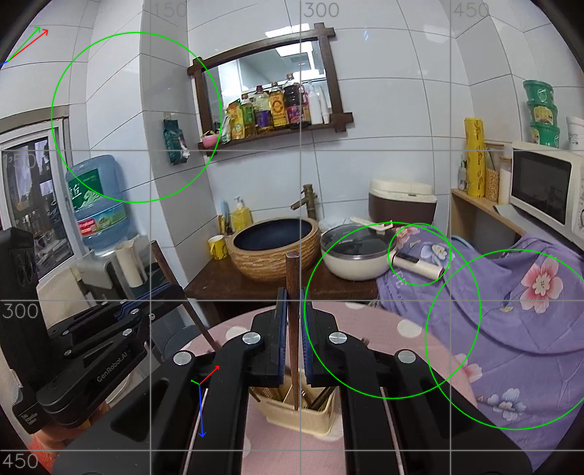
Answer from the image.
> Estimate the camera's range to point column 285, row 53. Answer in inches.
33.0 inches
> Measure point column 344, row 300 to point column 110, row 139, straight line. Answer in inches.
48.1 inches
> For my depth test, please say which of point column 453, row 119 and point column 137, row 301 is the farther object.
point column 453, row 119
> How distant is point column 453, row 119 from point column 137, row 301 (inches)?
51.1 inches
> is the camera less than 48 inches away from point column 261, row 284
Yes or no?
yes
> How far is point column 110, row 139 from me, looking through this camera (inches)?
28.3 inches
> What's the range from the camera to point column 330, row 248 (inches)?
29.7 inches
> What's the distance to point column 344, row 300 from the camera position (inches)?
28.4 inches
